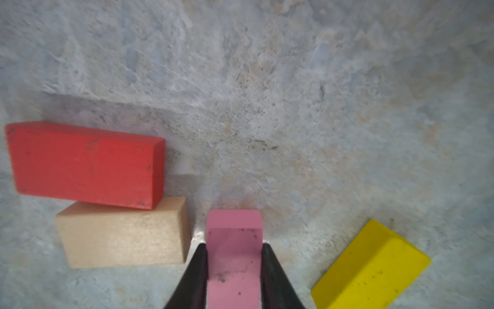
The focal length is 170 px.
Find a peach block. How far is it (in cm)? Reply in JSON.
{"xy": [122, 234], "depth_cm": 8.7}
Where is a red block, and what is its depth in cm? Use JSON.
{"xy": [85, 162], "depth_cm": 7.8}
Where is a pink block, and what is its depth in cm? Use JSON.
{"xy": [233, 256], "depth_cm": 8.8}
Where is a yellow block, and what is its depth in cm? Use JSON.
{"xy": [371, 267], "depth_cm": 9.4}
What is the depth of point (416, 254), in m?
0.093
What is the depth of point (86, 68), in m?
0.080
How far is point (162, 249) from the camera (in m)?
0.089
